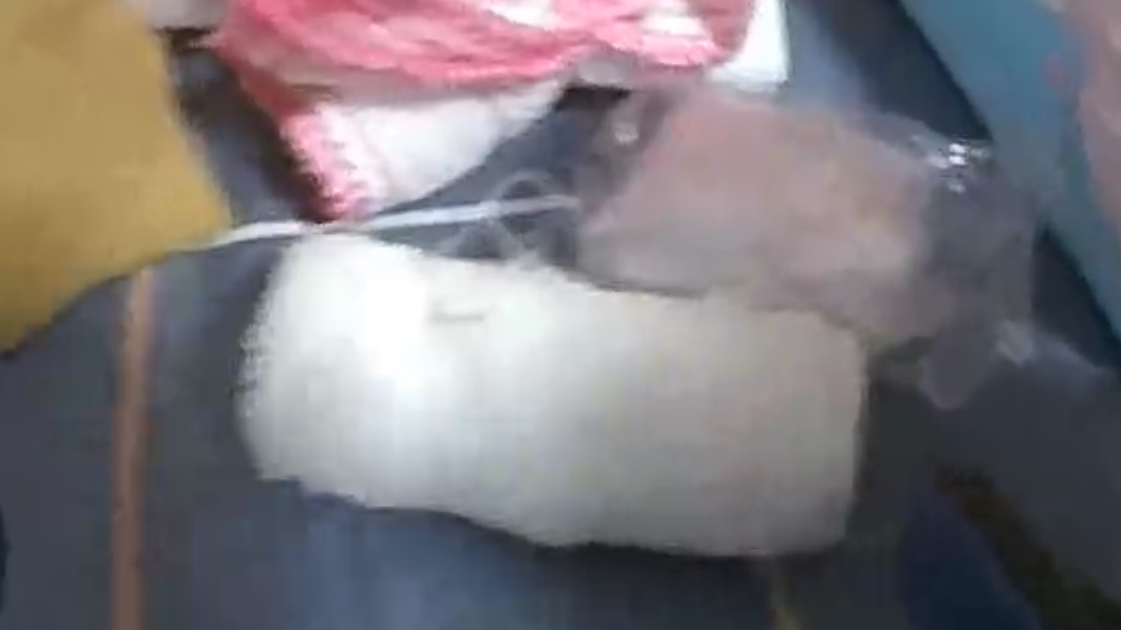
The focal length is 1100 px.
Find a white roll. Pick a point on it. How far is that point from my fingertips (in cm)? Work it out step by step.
Where the fingertips would meet: at (447, 454), depth ≈ 13.1 cm
White roll: at (534, 403), depth ≈ 13.1 cm
Ahead = object depth − fingertip depth = 13.1 − 13.1 = 0.0 cm
Right of the fingertips ≈ 1.1 cm
Down from the fingertips ≈ -0.6 cm
Straight-line distance = √(ahead² + right² + down²) = √(0.0² + 1.1² + (-0.6)²) = 1.3 cm
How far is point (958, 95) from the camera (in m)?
0.208
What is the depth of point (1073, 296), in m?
0.169
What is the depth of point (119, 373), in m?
0.168
